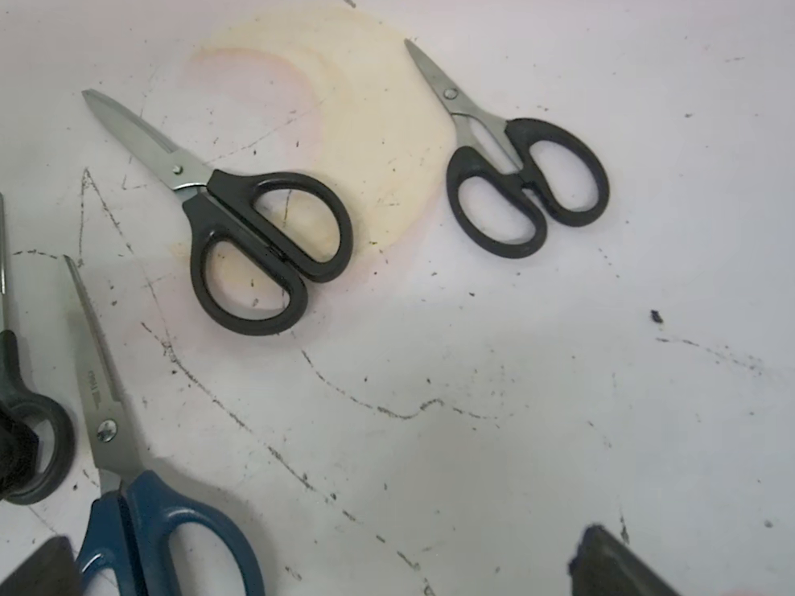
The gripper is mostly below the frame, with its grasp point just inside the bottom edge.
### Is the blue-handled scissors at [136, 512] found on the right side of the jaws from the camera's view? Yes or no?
No

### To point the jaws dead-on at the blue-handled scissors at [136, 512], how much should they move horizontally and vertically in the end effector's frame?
Left 6.2 centimeters, then down 6.6 centimeters

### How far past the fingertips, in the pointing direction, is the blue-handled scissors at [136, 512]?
6.3 centimeters

